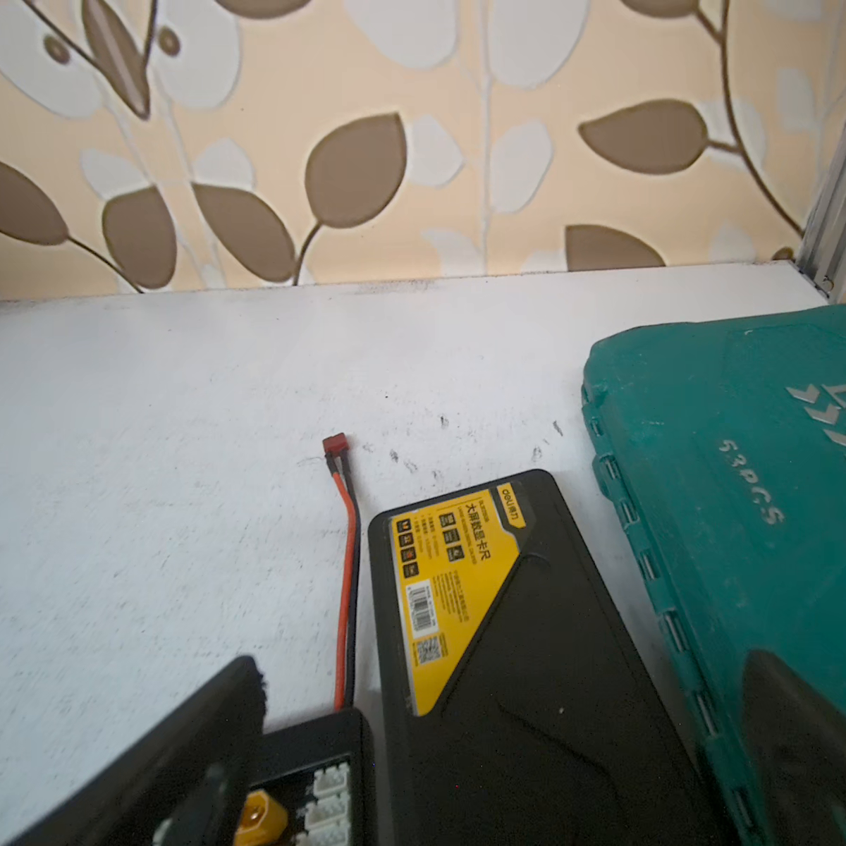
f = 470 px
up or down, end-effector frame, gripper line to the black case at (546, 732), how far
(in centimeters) down by 6.1 cm
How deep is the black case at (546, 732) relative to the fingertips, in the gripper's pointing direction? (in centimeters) about 2.8 cm
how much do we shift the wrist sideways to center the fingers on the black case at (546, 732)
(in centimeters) right by 1.6 cm
